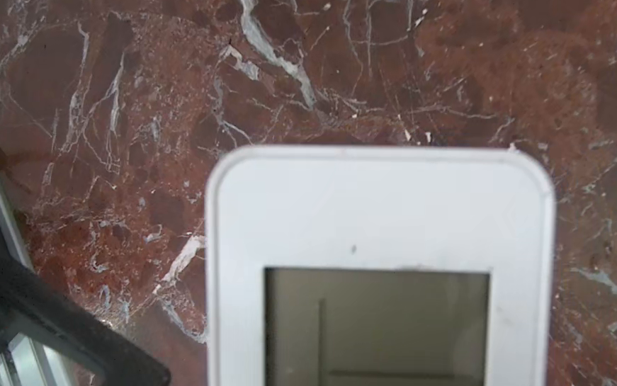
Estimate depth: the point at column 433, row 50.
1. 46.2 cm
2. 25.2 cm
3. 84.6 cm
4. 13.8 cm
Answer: 2.
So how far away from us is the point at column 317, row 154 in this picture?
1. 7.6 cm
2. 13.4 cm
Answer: 1.
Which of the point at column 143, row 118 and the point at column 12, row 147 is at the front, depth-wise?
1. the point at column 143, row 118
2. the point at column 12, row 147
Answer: 1.
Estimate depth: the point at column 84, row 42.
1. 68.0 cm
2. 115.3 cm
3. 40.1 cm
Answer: 3.
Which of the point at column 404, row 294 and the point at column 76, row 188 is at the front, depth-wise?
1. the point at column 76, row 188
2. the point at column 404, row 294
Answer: 2.
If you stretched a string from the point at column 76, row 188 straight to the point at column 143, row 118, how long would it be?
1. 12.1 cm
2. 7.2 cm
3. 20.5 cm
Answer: 2.
